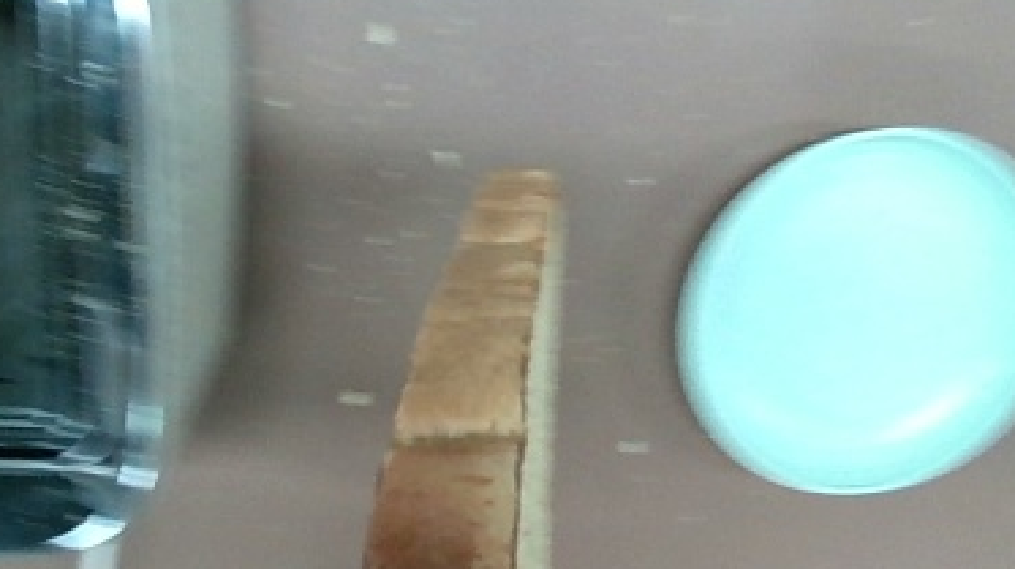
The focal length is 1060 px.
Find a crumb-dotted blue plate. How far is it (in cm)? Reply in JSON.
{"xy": [874, 306], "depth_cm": 55.8}
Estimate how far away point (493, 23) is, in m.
0.500
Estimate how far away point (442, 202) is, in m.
0.525
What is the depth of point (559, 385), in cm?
56.2
